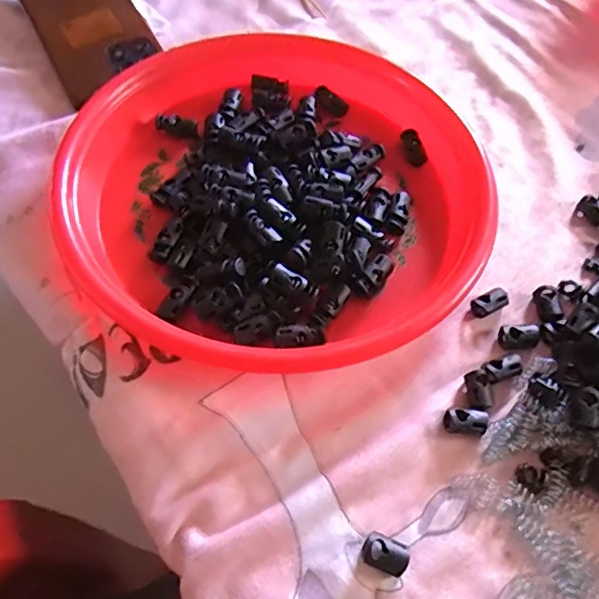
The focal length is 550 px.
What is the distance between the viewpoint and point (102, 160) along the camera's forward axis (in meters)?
0.34

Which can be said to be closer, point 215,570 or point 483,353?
point 215,570

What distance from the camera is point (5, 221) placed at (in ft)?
1.05

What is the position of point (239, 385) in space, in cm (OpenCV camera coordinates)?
(-3.1, 4.4, 28.3)

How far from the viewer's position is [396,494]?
0.851ft

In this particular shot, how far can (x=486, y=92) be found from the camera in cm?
41.4

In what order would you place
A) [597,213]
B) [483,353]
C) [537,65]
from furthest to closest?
[537,65]
[597,213]
[483,353]

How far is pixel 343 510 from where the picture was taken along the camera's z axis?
0.25 meters

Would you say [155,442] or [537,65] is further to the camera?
[537,65]

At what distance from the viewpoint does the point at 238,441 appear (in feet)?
0.87

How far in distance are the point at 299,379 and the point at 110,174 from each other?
17.9 cm

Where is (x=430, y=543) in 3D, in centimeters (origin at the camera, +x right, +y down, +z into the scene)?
(6.0, 11.2, 25.0)

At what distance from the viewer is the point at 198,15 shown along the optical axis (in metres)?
0.44

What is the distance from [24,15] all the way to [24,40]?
1.14 inches

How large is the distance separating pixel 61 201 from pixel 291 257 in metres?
0.13

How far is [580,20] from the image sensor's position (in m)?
0.48

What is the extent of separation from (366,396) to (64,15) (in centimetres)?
35.2

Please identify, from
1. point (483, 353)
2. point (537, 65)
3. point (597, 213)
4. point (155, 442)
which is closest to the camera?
point (155, 442)

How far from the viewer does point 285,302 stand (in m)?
0.30

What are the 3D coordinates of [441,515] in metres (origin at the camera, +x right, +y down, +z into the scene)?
(0.067, 0.101, 0.257)

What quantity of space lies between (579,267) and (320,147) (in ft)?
0.58

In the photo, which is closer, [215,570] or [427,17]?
[215,570]

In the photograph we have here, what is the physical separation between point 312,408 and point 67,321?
137 mm
